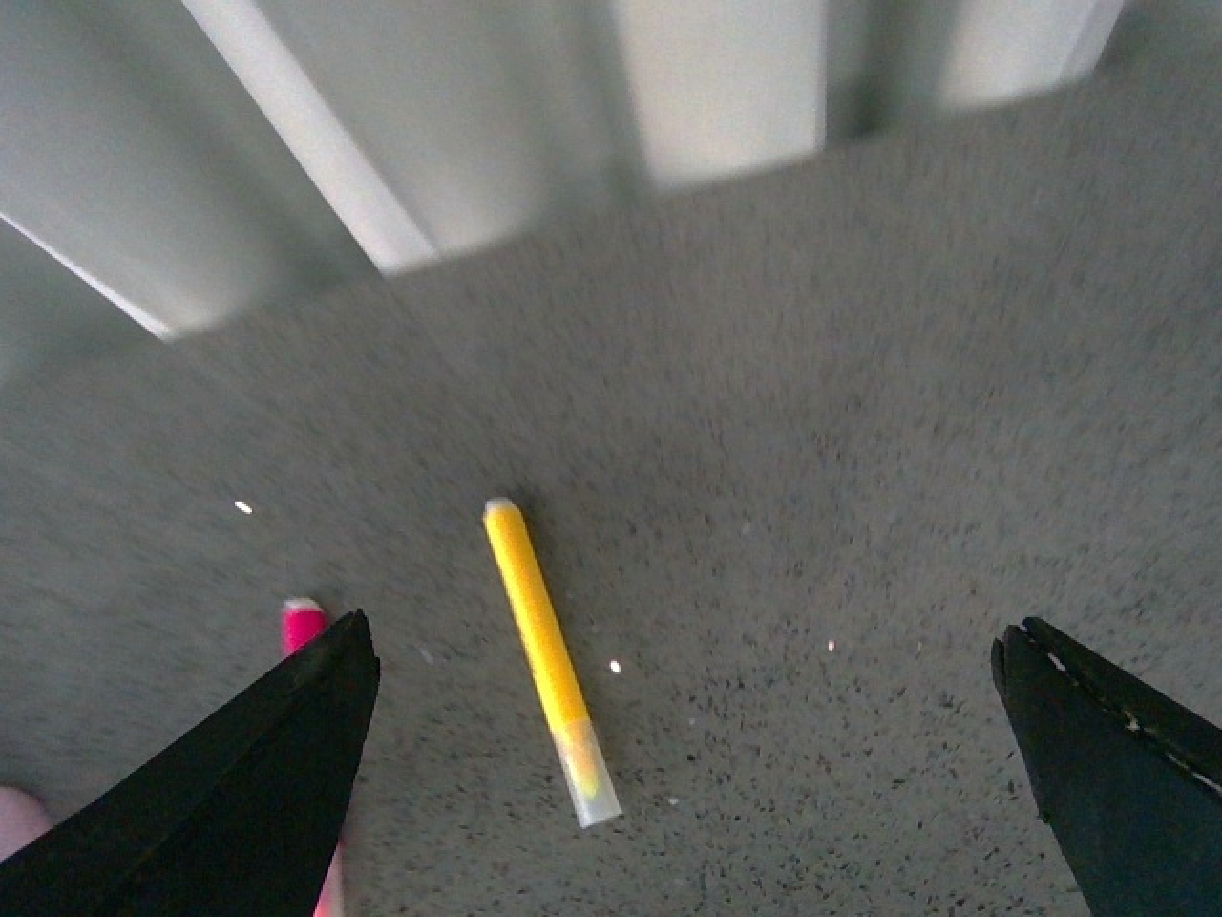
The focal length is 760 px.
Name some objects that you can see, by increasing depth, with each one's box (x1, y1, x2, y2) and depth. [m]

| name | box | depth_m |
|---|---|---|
| yellow marker | [483, 499, 621, 827] | 0.282 |
| pink marker | [281, 598, 344, 917] | 0.328 |

